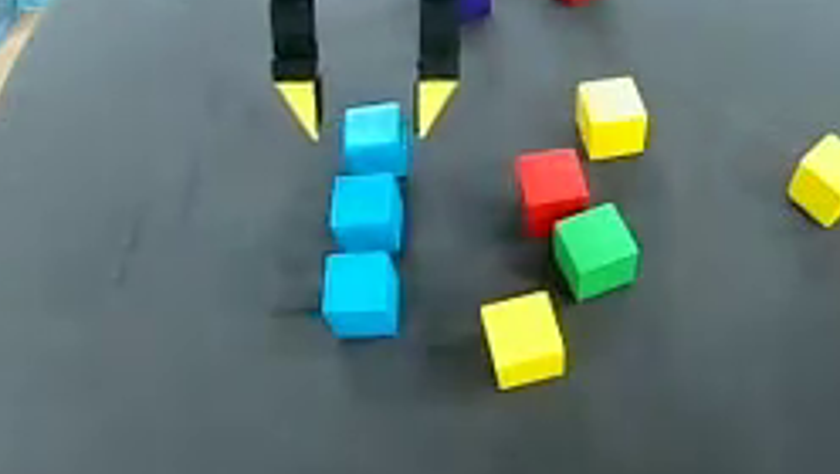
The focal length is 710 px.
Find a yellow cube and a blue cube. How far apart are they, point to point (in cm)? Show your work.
Yellow cube: at (523, 333), depth ≈ 31.2 cm
Blue cube: at (357, 275), depth ≈ 32.9 cm
Offset in the image plane ≈ 8.1 cm
Depth offset = 32.9 - 31.2 = 1.7 cm
Straight-line distance = √(offset in the image plane² + depth offset²) = √(8.1² + 1.7²) = 8.3 cm
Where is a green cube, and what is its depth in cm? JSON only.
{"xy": [597, 255], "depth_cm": 32.6}
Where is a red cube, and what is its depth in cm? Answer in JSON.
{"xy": [553, 181], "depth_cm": 34.6}
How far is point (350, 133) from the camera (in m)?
0.368
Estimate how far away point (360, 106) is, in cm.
41.6
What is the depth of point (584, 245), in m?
0.329
